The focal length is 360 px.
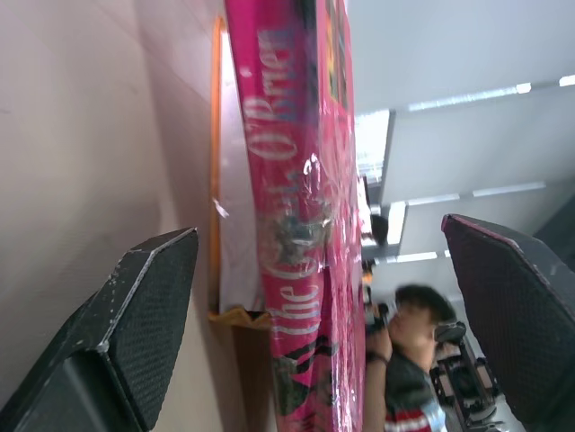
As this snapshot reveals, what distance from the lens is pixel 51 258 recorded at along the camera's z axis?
78mm

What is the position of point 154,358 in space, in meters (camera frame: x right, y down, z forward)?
(-0.027, 0.029, 0.071)

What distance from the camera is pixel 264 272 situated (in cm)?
9.9

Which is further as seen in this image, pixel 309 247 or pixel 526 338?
pixel 309 247

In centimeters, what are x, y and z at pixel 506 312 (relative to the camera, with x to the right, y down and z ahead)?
(4.5, 2.0, 7.2)

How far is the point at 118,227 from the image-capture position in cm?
9.7

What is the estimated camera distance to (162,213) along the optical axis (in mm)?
116

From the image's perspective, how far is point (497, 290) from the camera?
2.96 inches

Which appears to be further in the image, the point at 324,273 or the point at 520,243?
the point at 324,273

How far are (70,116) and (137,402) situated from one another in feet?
0.22

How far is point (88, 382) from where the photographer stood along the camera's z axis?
2.25 inches

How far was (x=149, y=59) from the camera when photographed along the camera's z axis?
0.405 ft

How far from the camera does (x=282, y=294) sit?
0.10 meters

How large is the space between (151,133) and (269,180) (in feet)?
0.17

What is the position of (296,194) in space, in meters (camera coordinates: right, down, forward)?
(0.002, -0.006, 0.089)

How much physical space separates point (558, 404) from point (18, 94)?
0.393 feet

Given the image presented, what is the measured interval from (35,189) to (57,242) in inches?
0.50

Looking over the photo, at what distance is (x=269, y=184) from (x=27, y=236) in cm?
5.4

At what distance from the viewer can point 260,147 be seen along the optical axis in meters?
0.09

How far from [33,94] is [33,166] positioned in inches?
0.65

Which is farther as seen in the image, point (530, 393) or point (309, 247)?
point (309, 247)
